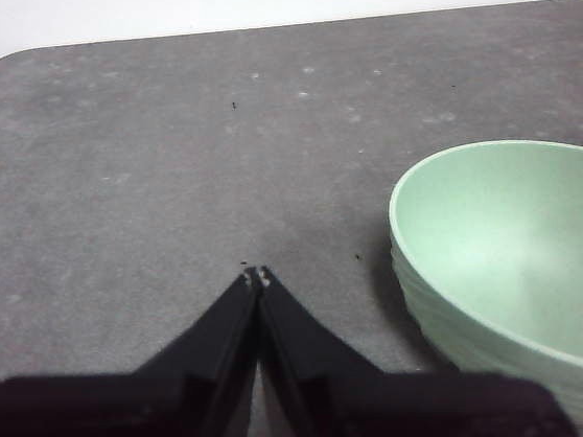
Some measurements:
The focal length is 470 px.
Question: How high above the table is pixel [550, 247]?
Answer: It's 0.021 meters up.

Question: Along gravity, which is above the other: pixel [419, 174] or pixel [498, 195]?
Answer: It's pixel [419, 174].

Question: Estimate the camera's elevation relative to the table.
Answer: It's 0.214 meters up.

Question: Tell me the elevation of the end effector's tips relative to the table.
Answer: The drop is 0.118 meters.

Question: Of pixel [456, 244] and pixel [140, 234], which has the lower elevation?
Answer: It's pixel [140, 234].

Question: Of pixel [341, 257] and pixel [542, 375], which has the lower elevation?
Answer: It's pixel [341, 257].

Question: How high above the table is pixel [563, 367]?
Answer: Its height is 0.072 meters.

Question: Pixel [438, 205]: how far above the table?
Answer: It's 0.051 meters up.

